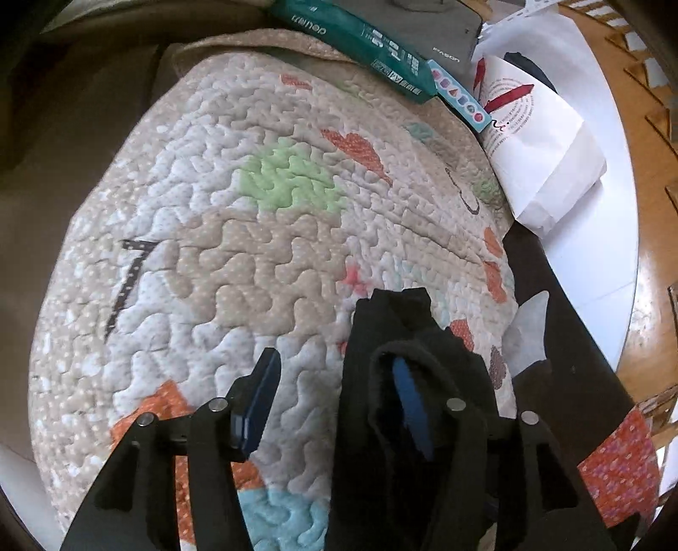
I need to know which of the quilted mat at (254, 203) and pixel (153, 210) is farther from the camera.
the quilted mat at (254, 203)

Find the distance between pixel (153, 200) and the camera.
roughly 12.8 centimetres

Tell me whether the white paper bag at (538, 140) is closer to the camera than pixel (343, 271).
no

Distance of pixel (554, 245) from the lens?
roughly 56.2 centimetres

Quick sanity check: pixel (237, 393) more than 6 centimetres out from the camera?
yes

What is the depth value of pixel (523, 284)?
roughly 50.6 centimetres

